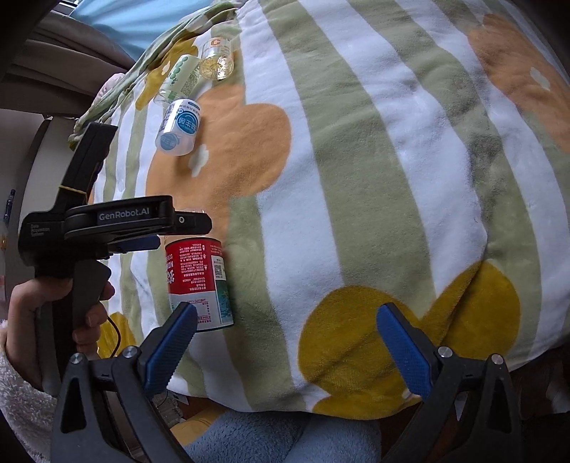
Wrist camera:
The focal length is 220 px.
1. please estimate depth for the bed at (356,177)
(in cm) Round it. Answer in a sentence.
The distance from the camera to the bed at (356,177) is 18 cm.
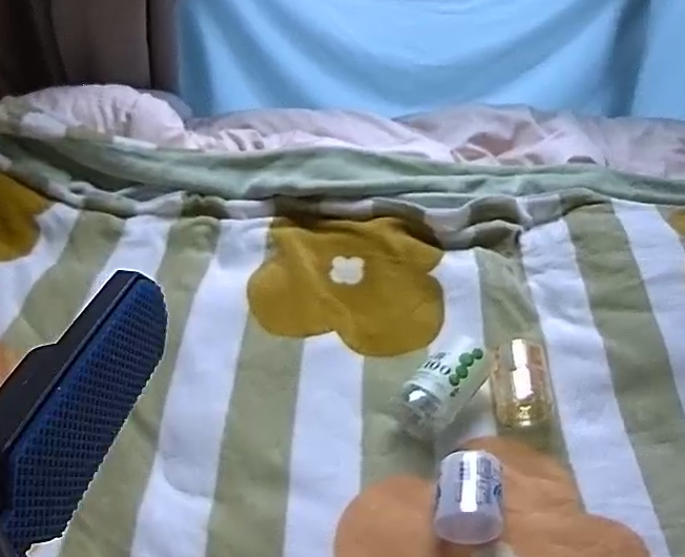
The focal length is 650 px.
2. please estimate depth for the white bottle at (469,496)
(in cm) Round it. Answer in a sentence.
The distance from the camera to the white bottle at (469,496) is 54 cm.
